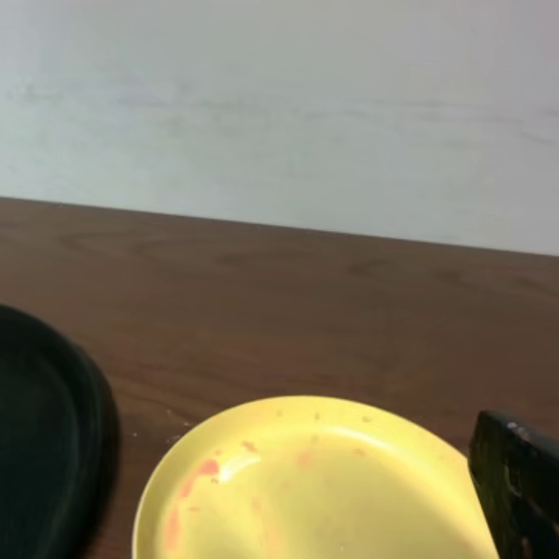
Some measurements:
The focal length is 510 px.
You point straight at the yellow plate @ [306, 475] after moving 57 millimetres right and 156 millimetres down.
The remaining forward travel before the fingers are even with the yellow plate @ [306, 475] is 147 millimetres.
